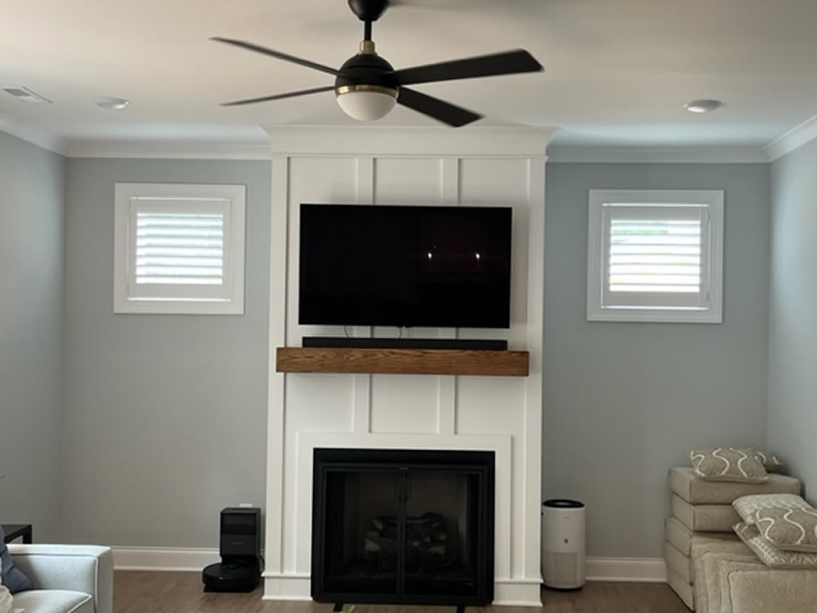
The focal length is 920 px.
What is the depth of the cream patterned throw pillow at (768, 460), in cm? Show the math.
Edge pixels: (760, 450), (775, 472)
Physical size ≈ 15.3 cm
Size in the image = sqrt((775 - 760)^2 + (472 - 450)^2) = 27 px
Distance from the camera = focal length * physical size / size in the image = 920 * 15.3 / 27 = 521.3 cm
